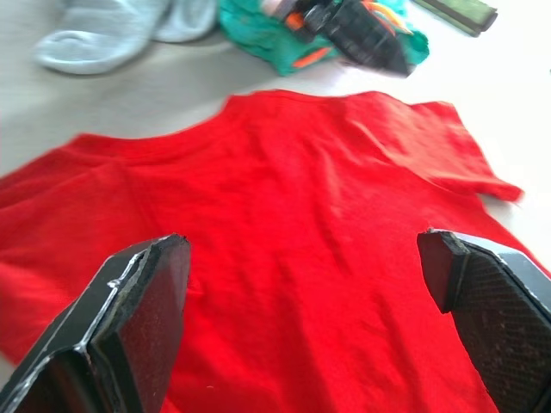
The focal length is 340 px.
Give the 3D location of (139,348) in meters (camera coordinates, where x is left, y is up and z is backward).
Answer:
(0.026, -0.028, -0.065)

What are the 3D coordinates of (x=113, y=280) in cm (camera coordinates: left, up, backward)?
(3.3, -1.5, -6.8)

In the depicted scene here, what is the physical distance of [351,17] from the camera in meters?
0.273

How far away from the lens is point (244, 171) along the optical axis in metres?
0.251

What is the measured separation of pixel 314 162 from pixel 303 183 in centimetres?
2.9

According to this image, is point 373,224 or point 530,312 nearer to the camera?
point 530,312

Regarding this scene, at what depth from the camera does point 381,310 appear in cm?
21.0

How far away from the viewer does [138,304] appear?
0.062m

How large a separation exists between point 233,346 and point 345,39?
0.833 ft

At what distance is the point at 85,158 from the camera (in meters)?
0.220

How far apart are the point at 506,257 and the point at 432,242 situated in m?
0.024

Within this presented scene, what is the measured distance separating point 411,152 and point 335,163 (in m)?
0.091

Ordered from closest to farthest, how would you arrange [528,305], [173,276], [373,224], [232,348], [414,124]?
1. [528,305]
2. [173,276]
3. [232,348]
4. [373,224]
5. [414,124]

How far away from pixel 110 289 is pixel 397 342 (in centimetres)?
18.3

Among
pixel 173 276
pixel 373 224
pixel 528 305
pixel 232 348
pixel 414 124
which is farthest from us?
pixel 414 124

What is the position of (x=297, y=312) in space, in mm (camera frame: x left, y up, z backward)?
(-13, -64, -197)

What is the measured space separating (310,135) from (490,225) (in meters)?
0.174

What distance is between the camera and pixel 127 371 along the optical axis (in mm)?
61

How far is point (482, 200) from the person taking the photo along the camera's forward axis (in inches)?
12.01

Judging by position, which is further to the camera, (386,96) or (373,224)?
(386,96)

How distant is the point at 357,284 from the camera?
21.7 centimetres

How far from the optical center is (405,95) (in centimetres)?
39.6

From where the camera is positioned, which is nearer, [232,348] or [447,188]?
[232,348]
